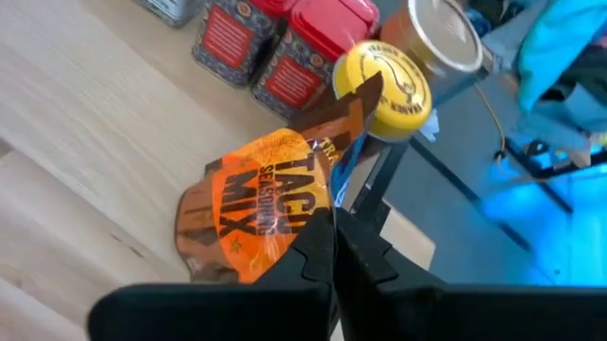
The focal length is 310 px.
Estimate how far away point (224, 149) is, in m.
0.215
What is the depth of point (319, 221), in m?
0.091
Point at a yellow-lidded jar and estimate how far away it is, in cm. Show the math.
Location: (403, 109)
Edge pixels: (350, 50), (418, 128)
Size in the image = sqrt((418 - 350)^2 + (128 - 50)^2) = 103 px
True size: about 4.7 cm
Distance from the camera = focal length * true size / size in the image = 310 * 4.7 / 103 = 14.1 cm
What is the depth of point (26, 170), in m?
0.280
